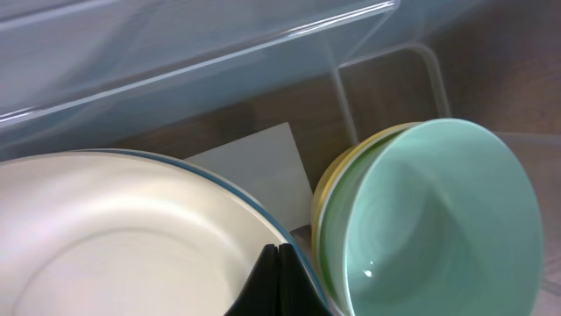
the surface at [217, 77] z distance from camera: 181 millimetres.
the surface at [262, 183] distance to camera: 189 millimetres.
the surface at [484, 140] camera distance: 142 millimetres.
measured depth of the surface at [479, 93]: 213 millimetres.
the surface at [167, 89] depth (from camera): 176 millimetres.
